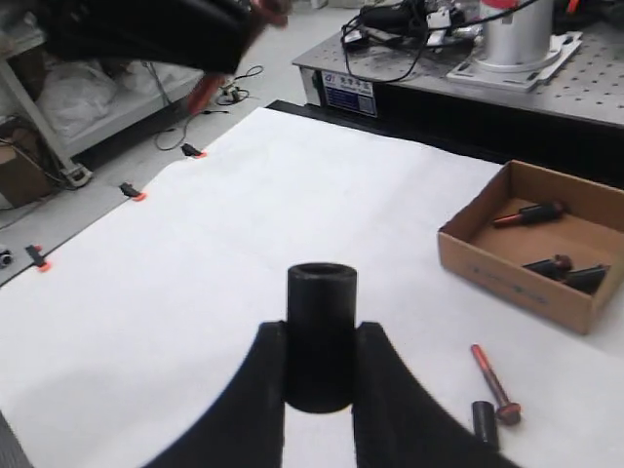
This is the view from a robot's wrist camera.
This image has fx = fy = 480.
closer to viewer pixel (383,222) vs the black sleeve at (321,292): the black sleeve at (321,292)
